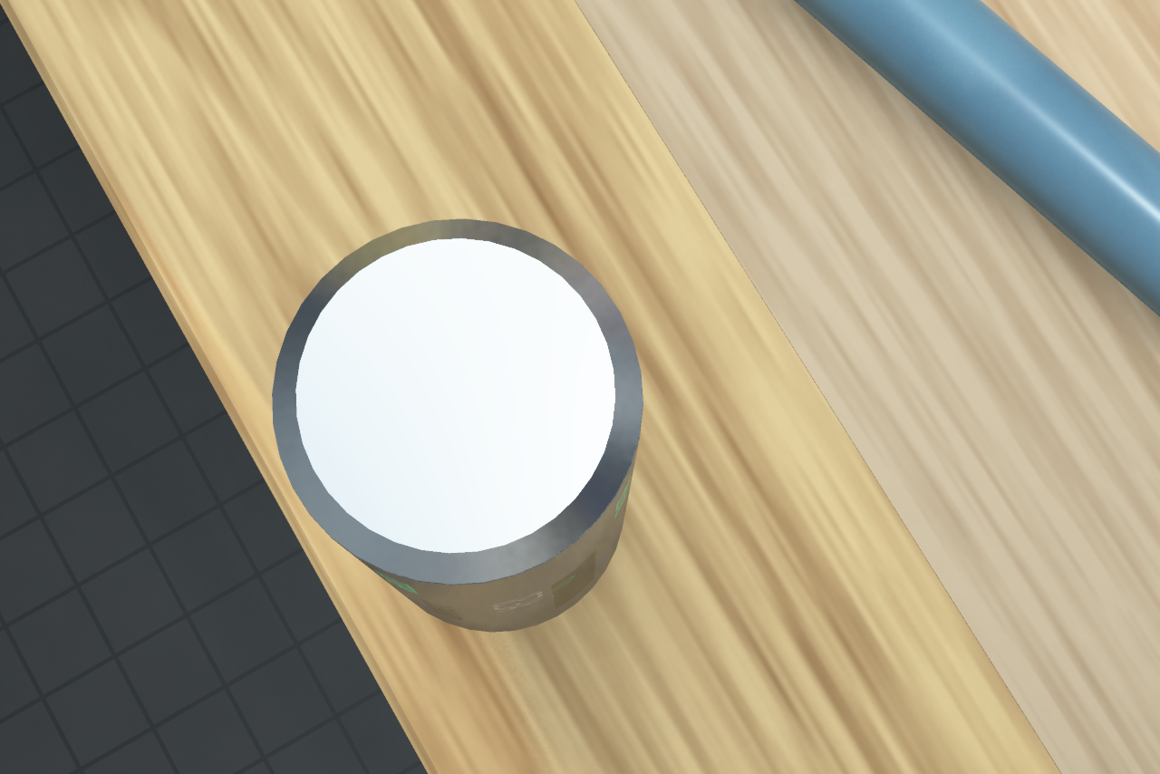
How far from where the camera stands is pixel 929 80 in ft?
1.306

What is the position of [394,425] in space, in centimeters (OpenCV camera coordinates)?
(-2.6, 0.5, 27.1)

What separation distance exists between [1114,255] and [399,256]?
180mm

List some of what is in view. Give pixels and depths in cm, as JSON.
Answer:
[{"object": "can", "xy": [464, 419], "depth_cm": 27.1}]

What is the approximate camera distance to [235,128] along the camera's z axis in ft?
1.372

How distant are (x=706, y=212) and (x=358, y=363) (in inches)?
6.21

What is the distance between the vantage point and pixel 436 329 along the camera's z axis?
0.897ft

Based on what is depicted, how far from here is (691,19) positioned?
42.2 cm

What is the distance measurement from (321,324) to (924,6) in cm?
17.7

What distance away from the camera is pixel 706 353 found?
409 millimetres

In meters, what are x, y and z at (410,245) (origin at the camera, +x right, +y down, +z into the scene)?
(-0.024, -0.020, 0.276)

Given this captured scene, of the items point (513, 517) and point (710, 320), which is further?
point (710, 320)

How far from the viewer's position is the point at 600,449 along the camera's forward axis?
270 mm

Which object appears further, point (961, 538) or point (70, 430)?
point (70, 430)

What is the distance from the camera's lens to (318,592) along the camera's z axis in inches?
46.63

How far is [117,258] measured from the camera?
1222 mm

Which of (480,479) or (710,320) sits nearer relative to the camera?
(480,479)

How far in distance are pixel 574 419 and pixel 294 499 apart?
14.7 cm
